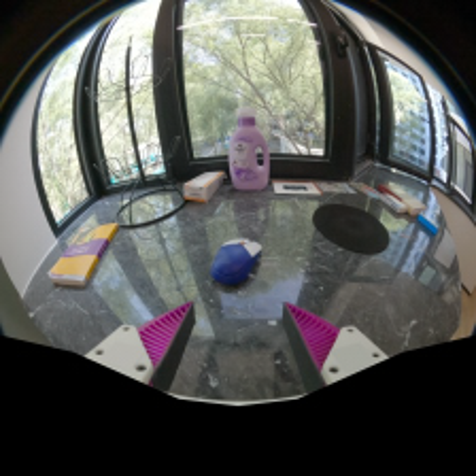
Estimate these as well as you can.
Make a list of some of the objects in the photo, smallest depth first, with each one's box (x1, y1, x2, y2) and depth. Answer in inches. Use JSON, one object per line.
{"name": "blue computer mouse", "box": [210, 238, 261, 285], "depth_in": 11.2}
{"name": "black round mat", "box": [312, 204, 389, 255], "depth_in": 15.5}
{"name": "white and orange box", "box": [183, 172, 225, 202], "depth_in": 20.5}
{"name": "purple detergent bottle", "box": [230, 106, 270, 189], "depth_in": 21.9}
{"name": "white card", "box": [272, 181, 321, 196], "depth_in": 23.4}

